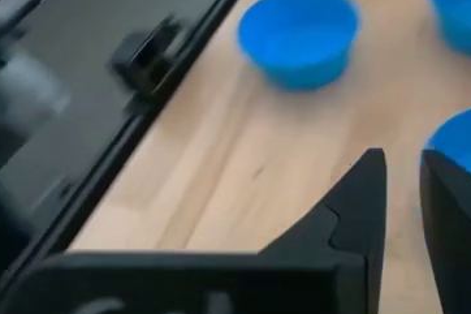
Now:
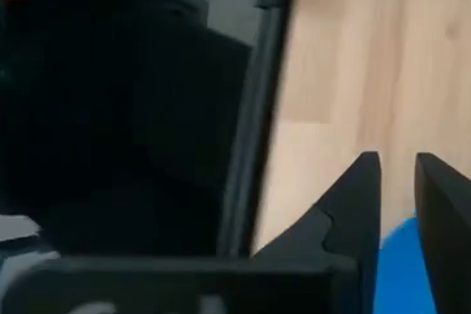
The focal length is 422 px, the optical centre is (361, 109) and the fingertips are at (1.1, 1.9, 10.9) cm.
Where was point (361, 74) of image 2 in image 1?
[185, 184]
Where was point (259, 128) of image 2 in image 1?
[82, 204]
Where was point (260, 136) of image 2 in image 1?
[80, 211]
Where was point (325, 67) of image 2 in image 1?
[161, 171]
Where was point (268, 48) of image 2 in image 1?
[120, 144]
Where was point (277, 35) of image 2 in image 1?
[133, 136]
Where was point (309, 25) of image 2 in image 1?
[160, 137]
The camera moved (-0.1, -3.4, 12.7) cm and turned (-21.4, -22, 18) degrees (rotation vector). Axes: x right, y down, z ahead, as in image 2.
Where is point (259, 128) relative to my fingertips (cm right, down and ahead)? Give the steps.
Match in image 1: (82, 204)
Lens distortion: small
With the camera's turn undone = (82, 204) rotated by (21.4, 22, -18) degrees = (292, 88)
Disparity in y = 88 - 128 = -40 px
Pixels from centre = 88 - 109 = -21 px
Depth = (focal length · move down - pixels from centre · move ahead) / disparity = (422 · (-3.4) - (-21) · 12.7) / (-40) = (-1434.8 - (-266.7)) / (-40) = -1168.1 / (-40) = 29.2 cm
Right of the camera = (x - centre x) · depth / focal length = (259 - 361) · 29.2 / 422 = -7.1 cm
Down from the camera = (y - centre y) · depth / focal length = (128 - 109) · 29.2 / 422 = 1.3 cm
Offset = (right, down, depth) - fingertips = (-7.1, 1.3, 29.2) - (1.1, 1.9, 10.9) = (-8.2, -0.6, 18.3) cm
Between the fingers? no
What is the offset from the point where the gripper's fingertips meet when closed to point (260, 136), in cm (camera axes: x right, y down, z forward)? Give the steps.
Match in image 1: (80, 211)
Lens distortion: small
With the camera's turn undone = (80, 211) rotated by (21.4, 22, -18) degrees = (293, 93)
Disparity in y = 93 - 136 = -43 px
Pixels from centre = 93 - 109 = -16 px
Depth = (focal length · move down - pixels from centre · move ahead) / disparity = (422 · (-3.4) - (-16) · 12.7) / (-43) = (-1434.8 - (-203.2)) / (-43) = -1231.6 / (-43) = 28.6 cm
Right of the camera = (x - centre x) · depth / focal length = (260 - 361) · 28.6 / 422 = -6.8 cm
Down from the camera = (y - centre y) · depth / focal length = (136 - 109) · 28.6 / 422 = 1.8 cm
Offset = (right, down, depth) - fingertips = (-6.8, 1.8, 28.6) - (1.1, 1.9, 10.9) = (-7.9, -0.1, 17.7) cm
Between the fingers? no
